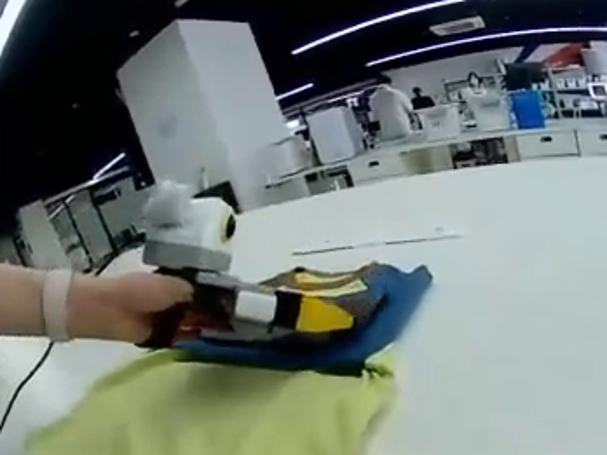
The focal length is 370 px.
How far away from the viewer does the spot at pixel (372, 169) sit, in centimetres? Digits only.
253
what is distance of the spot at pixel (436, 75) to the camera
(in centimetres) Digits only.
590
When you look at this photo, can you tell me which of the two, the spot at pixel (428, 298) or the spot at pixel (255, 110), is positioned farther away from the camera that took it?
spot at pixel (255, 110)
From the camera, how far is the spot at pixel (344, 394), in centimetres? Digits only.
24
depth check: the spot at pixel (232, 204) vs the spot at pixel (117, 448), which is farther
spot at pixel (232, 204)
